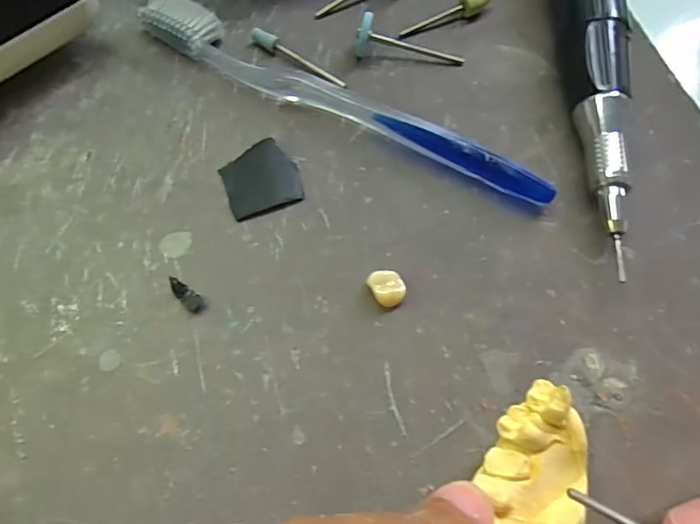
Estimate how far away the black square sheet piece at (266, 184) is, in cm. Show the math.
Edges: (225, 189), (296, 165)
True span ≈ 2.8 cm
Apparent span = √((296 - 225)² + (189 - 165)²) = 75 px
Focal length ≈ 460 px
Depth = focal length × true span / apparent span = 460 × 2.8 / 75 = 17.2 cm
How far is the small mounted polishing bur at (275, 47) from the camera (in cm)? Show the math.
Edges: (251, 32), (346, 87)
True span ≈ 4.7 cm
Apparent span = √((346 - 251)² + (87 - 32)²) = 110 px
Depth = focal length × true span / apparent span = 460 × 4.7 / 110 = 19.7 cm
